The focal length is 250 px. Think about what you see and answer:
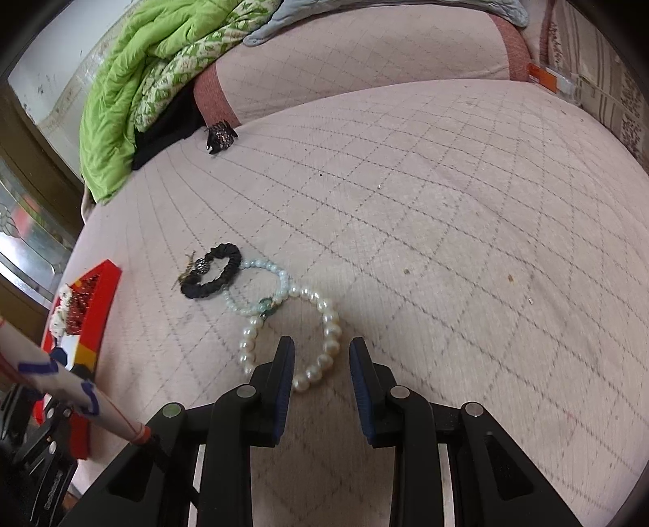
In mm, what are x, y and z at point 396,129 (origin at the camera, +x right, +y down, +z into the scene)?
(88, -173, 240)

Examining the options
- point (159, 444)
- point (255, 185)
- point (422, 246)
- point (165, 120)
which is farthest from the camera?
point (165, 120)

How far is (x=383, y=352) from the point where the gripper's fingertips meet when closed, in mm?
34

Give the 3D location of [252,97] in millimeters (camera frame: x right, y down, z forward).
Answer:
(-142, -379, 401)

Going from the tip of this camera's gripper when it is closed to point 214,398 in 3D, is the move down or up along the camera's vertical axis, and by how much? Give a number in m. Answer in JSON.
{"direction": "down", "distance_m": 0.043}

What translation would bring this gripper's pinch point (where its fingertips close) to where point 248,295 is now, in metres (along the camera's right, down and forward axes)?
(-0.055, -0.025, 0.052)

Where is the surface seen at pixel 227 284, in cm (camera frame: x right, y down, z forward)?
(-7.6, 0.3, 19.3)

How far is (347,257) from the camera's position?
0.172 m

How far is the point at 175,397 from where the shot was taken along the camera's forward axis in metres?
0.150

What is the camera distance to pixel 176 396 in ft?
0.494

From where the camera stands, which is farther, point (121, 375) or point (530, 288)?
point (121, 375)

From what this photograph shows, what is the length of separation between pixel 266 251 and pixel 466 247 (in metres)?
0.151

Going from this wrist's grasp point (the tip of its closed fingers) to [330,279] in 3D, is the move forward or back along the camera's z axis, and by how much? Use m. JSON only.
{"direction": "forward", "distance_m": 0.038}

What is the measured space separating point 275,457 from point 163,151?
2.214ft

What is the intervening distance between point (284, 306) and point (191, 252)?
0.442 ft

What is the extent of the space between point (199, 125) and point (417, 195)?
1.968ft

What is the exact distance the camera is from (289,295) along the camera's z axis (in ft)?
0.552

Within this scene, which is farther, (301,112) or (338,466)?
(301,112)

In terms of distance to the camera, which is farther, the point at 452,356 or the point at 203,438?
the point at 452,356

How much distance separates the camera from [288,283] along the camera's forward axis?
0.569ft

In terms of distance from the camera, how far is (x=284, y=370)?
3.60 inches

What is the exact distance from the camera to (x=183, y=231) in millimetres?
258

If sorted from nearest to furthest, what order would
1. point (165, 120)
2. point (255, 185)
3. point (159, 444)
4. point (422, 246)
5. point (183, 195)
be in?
point (159, 444)
point (422, 246)
point (255, 185)
point (183, 195)
point (165, 120)

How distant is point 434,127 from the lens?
225 millimetres

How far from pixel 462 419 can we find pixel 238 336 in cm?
14.6

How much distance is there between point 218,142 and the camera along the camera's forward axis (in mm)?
336

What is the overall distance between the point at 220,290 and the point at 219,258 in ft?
0.115
